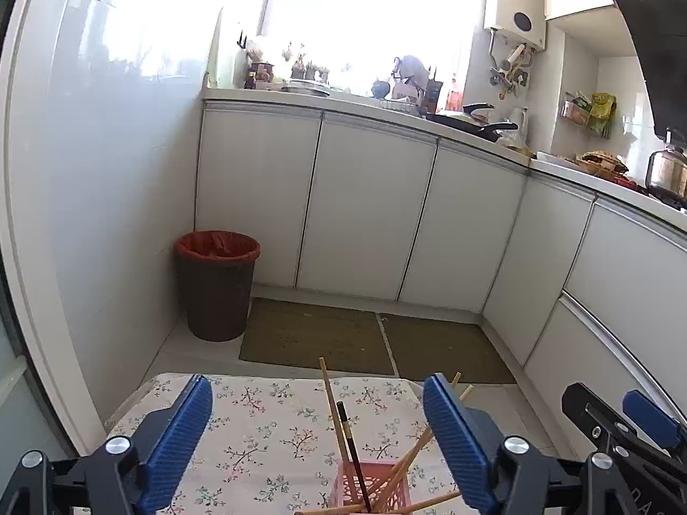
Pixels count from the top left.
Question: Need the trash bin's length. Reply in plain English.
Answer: The length of the trash bin is about 37.1 cm.

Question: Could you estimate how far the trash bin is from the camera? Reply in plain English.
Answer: Measured from the camera, the trash bin is 86.6 cm away.

